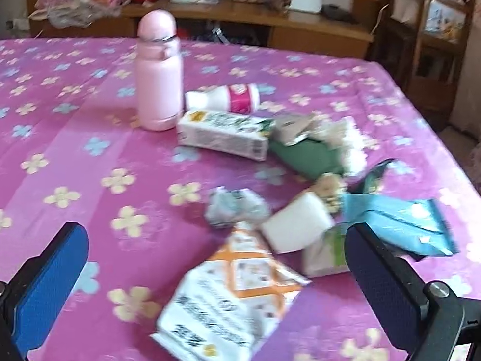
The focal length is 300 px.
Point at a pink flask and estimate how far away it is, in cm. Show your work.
Position in the image: (157, 72)
Opposite edges: (134, 72), (183, 69)
Size in pixels = √((183 - 134)² + (72 - 69)²) = 49 px
Actual size ≈ 6.8 cm
Depth = focal length × actual size / size in pixels = 300 × 6.8 / 49 = 41.6 cm
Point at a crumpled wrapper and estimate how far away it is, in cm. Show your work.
Position in the image: (237, 205)
Opposite edges: (206, 207), (270, 207)
Size in pixels = 270 - 206 = 64 px
Actual size ≈ 6.5 cm
Depth = focal length × actual size / size in pixels = 300 × 6.5 / 64 = 30.5 cm
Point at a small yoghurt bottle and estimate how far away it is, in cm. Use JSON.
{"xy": [225, 99], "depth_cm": 45.7}
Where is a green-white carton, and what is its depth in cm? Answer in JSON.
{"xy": [225, 133], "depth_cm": 38.1}
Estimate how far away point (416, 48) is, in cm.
118.9
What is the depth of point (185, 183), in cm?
35.5
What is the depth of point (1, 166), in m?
0.35
